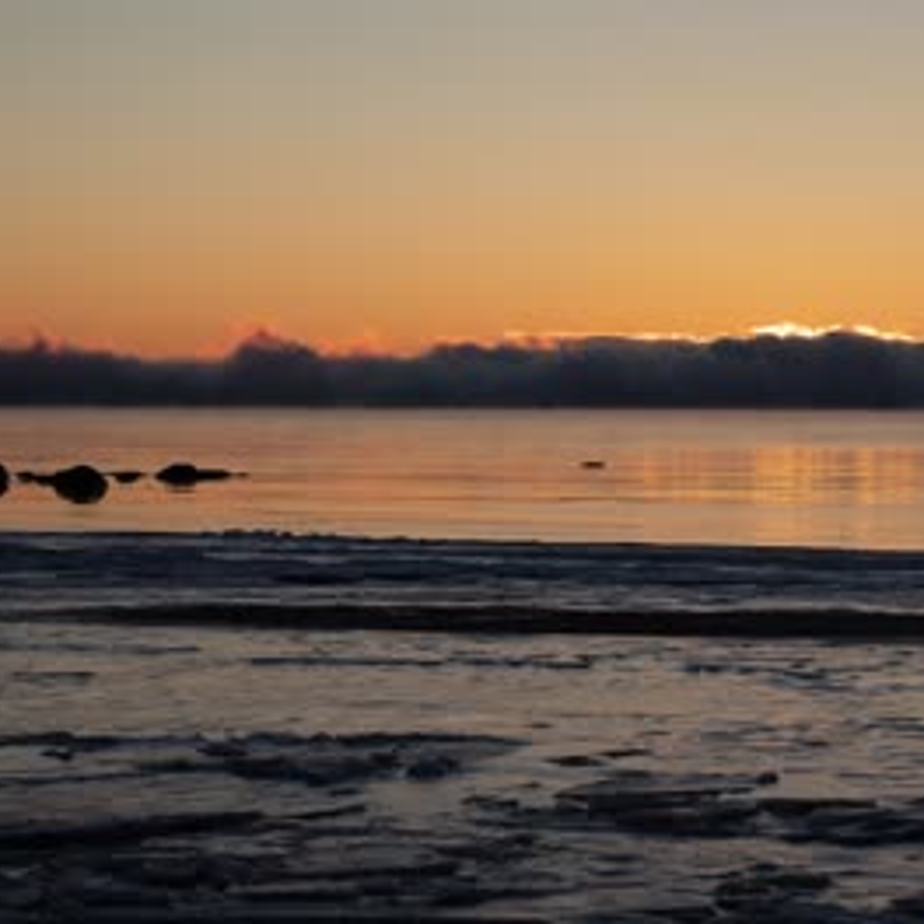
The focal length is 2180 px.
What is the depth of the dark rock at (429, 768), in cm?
1542.2
